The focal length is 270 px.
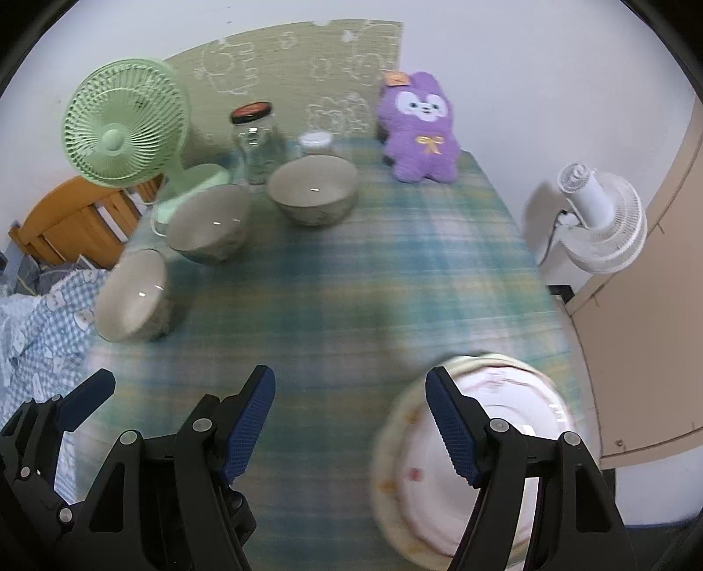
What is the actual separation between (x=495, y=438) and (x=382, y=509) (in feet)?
0.518

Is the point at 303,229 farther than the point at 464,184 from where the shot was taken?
No

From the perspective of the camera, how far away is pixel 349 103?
429 mm

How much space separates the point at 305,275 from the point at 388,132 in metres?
0.303

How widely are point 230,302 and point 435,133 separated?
0.407 metres

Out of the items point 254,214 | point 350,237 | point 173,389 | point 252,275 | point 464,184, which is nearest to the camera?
point 173,389

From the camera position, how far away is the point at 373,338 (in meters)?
0.288

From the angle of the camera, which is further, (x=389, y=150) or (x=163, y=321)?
(x=389, y=150)

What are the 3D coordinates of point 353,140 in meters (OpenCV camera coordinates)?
(0.008, -0.334, 0.494)

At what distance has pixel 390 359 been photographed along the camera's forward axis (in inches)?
10.81

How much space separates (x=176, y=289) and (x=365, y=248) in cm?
27.2

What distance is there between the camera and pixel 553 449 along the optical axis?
6.1 centimetres

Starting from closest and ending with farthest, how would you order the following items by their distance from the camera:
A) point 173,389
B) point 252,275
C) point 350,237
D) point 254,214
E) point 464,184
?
point 173,389 → point 252,275 → point 350,237 → point 254,214 → point 464,184

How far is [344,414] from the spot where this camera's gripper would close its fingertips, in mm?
139

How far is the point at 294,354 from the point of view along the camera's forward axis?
28.0 centimetres

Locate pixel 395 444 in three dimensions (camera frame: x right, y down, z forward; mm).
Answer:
(37, 113, 191)

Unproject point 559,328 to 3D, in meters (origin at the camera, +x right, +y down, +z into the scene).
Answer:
(0.283, 0.037, 0.283)

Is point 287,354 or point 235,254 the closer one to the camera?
point 287,354

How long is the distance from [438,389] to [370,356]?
18.1 centimetres

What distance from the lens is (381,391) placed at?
0.847 ft

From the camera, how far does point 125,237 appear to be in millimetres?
626

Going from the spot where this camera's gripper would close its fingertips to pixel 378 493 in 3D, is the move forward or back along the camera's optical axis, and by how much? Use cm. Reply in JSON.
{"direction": "forward", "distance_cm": 4.4}

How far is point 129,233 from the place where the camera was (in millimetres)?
607

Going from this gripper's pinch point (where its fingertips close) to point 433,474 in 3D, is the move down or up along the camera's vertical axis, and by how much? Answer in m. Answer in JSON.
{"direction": "down", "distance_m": 0.110}

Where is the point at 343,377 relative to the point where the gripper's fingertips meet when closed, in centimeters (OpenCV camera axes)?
(-0.7, 4.0, 13.8)

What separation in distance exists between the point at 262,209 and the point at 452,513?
0.461 meters

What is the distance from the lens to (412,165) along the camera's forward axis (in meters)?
0.402
